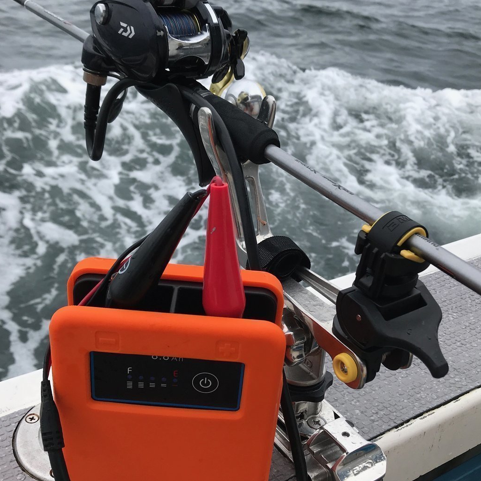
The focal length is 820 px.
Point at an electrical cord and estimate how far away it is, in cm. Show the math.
Location: (102, 114)
Opposite edges: (87, 155), (120, 78)
Span in the image = sqrt((120 - 87)^2 + (155 - 78)^2) = 84 px
Real span ≈ 6.8 cm
Distance = focal length * real span / span in the image = 820 * 6.8 / 84 = 66.4 cm
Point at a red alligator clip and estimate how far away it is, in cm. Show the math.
Location: (220, 257)
Opposite edges: (217, 177), (224, 315)
Span in the image = sqrt((224 - 217)^2 + (315 - 177)^2) = 138 px
Real span ≈ 8.0 cm
Distance = focal length * real span / span in the image = 820 * 8.0 / 138 = 47.5 cm
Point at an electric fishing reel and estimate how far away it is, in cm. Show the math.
Location: (156, 51)
Opposite edges: (84, 121), (207, 0)
Span in the image = sqrt((207 - 84)^2 + (121 - 0)^2) = 173 px
Real span ≈ 12.3 cm
Distance = focal length * real span / span in the image = 820 * 12.3 / 173 = 58.3 cm
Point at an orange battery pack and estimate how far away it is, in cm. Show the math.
Location: (169, 390)
Opposite edges: (52, 349), (274, 428)
Span in the image = sqrt((274 - 52)^2 + (428 - 349)^2) = 236 px
Real span ≈ 14.5 cm
Distance = focal length * real span / span in the image = 820 * 14.5 / 236 = 50.4 cm
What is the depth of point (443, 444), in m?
0.688
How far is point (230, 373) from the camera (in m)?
0.492
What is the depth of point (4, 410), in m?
0.655
